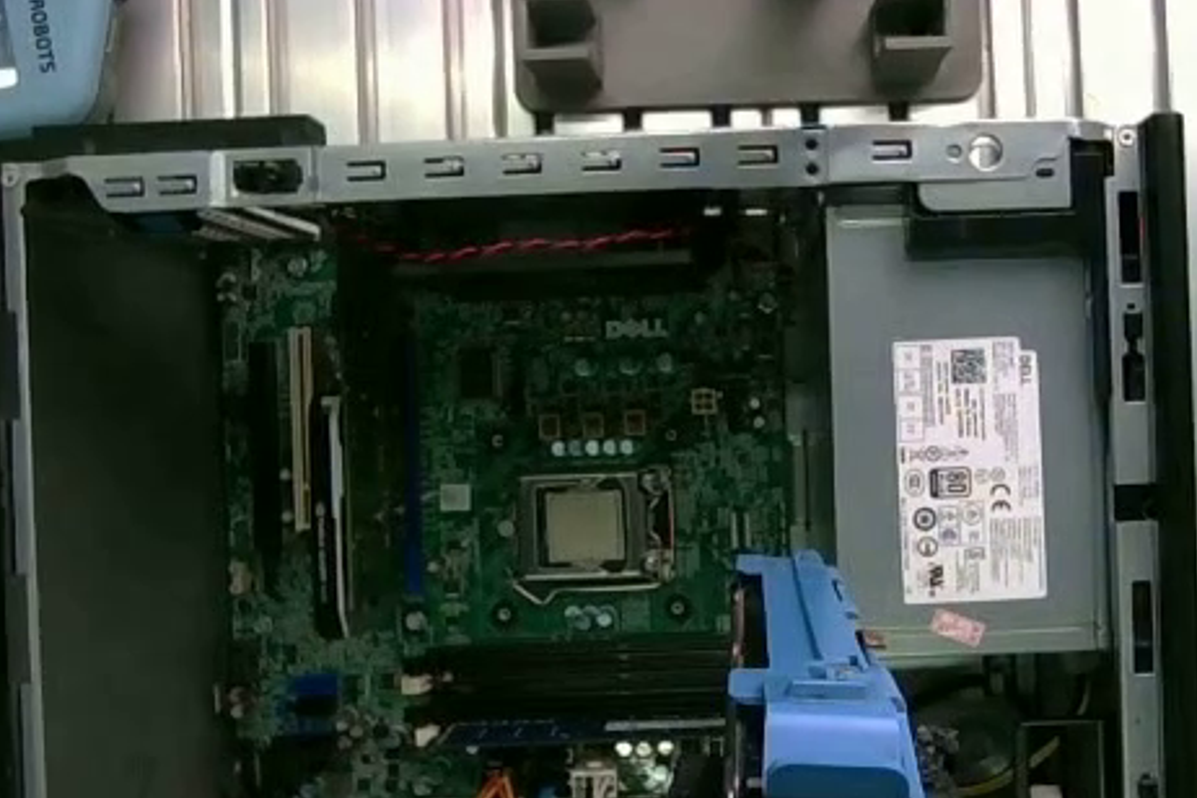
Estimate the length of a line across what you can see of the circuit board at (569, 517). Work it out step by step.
True span: about 24.1 cm
Edge pixels: (228, 524), (785, 513)
Span in the image = sqrt((785 - 228)^2 + (524 - 513)^2) = 557 px
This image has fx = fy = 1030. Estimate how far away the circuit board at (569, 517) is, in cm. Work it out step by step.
Distance from the camera = focal length * true span / span in the image = 1030 * 24.1 / 557 = 44.6 cm
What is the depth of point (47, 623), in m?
0.30
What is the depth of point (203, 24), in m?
0.45
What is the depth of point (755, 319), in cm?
44.4
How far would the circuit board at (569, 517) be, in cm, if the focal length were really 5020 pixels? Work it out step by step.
Distance from the camera = focal length * true span / span in the image = 5020 * 24.1 / 557 = 217.2 cm
